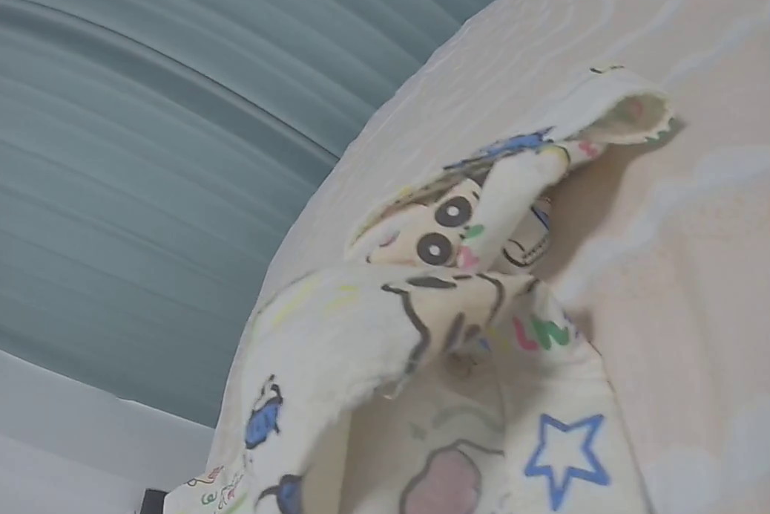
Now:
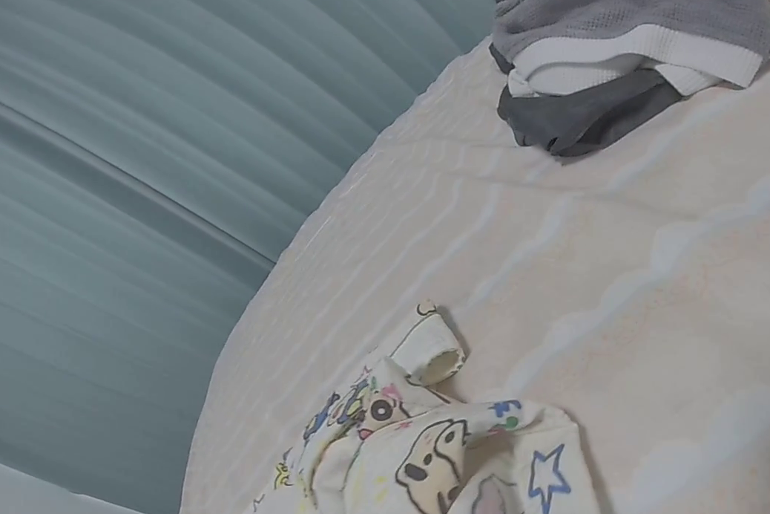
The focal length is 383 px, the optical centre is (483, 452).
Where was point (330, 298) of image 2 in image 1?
[425, 143]
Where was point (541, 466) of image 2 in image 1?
moved
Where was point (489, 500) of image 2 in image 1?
moved
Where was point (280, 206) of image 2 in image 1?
[357, 104]
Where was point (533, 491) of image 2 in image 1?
moved
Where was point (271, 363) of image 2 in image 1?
[341, 230]
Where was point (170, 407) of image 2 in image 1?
[228, 314]
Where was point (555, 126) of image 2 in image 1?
out of view
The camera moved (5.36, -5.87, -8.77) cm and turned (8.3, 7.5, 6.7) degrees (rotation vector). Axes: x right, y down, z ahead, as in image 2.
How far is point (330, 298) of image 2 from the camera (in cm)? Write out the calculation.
Match in image 1: (425, 143)
Lens distortion: too large to triangulate
Estimated depth ≈ 42.7 cm
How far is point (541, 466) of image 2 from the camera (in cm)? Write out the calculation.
Match in image 1: it moved, so can't triangulate
Estimated depth ≈ 14.5 cm
